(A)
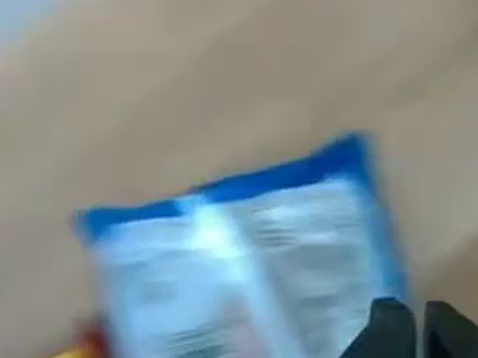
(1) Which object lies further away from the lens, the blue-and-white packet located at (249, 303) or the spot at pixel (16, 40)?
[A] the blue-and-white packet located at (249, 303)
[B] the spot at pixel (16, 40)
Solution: B
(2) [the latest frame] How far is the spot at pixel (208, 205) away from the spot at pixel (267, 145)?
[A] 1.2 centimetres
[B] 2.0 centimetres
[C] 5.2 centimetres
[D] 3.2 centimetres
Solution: C
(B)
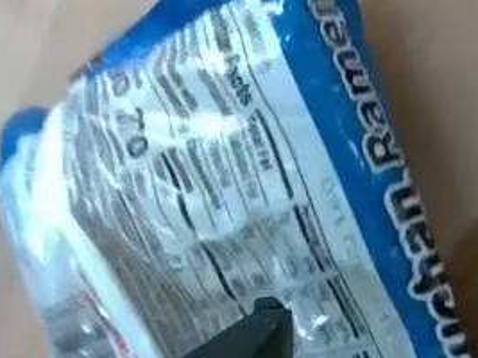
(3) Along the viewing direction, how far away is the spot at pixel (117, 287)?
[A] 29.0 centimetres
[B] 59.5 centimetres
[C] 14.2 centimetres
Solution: C
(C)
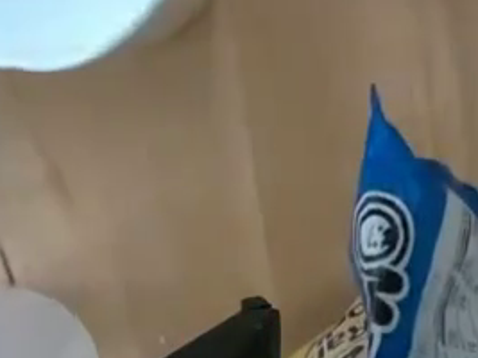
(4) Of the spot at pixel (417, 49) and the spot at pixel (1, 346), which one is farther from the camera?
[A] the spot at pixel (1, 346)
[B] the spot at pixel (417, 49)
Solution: A
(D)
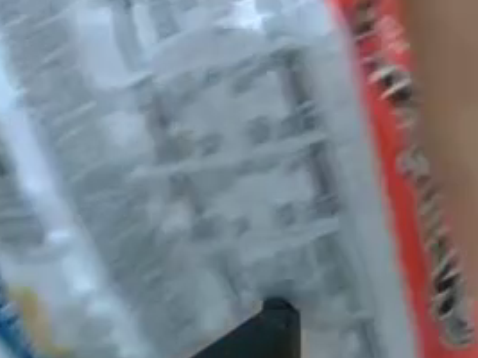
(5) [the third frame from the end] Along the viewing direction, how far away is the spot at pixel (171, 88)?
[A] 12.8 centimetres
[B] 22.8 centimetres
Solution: A
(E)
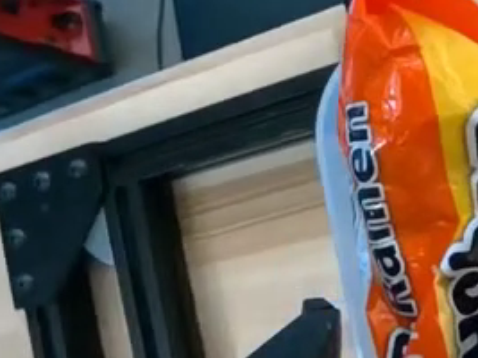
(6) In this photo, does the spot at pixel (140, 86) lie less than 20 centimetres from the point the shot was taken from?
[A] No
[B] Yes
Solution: A
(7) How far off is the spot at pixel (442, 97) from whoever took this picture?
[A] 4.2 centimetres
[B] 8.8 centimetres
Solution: B
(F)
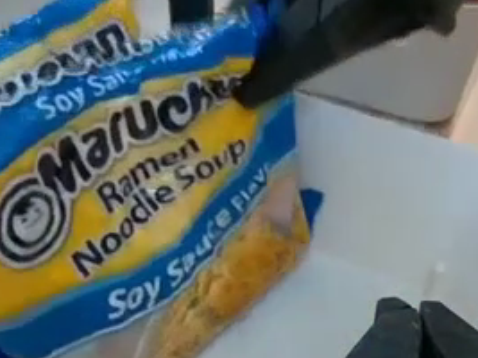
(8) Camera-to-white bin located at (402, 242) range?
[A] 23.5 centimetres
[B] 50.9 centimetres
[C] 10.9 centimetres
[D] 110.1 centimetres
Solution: A
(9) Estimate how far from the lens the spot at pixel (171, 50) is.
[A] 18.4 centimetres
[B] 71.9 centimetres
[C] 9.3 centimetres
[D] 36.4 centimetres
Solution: A
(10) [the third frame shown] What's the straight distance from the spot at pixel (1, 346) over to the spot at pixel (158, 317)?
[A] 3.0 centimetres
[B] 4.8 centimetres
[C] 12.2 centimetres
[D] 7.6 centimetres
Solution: B
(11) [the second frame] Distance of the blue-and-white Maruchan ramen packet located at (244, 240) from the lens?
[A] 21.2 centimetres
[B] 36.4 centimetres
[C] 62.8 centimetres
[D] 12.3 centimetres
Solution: D
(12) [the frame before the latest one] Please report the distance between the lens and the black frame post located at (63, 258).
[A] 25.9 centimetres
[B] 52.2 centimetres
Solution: A
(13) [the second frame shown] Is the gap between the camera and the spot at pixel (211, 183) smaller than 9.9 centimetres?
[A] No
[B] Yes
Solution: A
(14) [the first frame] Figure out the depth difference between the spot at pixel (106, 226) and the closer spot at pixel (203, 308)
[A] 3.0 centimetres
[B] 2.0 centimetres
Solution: A
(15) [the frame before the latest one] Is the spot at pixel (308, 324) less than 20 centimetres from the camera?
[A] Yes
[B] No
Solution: A
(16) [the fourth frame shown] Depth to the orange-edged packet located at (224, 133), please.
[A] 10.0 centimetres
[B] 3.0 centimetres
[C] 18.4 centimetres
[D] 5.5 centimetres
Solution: A
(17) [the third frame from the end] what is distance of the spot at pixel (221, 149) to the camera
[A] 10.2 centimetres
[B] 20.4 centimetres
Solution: A
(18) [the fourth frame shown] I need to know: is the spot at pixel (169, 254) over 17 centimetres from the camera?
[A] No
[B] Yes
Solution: A
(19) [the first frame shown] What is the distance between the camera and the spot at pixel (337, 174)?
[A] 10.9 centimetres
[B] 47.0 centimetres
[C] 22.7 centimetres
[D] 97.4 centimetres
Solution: C
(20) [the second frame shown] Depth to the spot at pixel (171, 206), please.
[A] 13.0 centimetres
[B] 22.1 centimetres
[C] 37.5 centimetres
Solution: A
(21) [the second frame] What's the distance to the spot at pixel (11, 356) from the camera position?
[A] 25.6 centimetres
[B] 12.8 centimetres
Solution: A
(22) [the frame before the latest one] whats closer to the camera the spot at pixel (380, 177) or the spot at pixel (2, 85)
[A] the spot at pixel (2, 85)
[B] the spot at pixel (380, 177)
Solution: B
